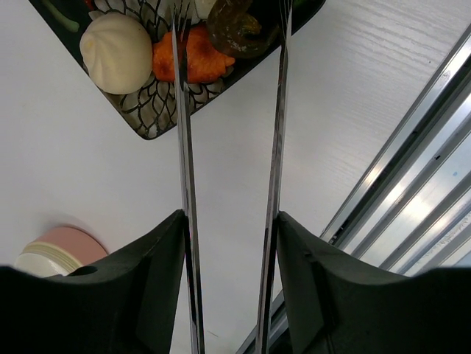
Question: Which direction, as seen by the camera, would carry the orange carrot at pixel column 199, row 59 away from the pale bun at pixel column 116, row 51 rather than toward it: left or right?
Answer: Right

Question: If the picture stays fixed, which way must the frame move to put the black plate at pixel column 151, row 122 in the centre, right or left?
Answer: Left

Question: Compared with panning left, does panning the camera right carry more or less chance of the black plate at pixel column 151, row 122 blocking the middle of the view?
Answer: Less

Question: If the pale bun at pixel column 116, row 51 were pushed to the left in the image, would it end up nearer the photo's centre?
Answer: No

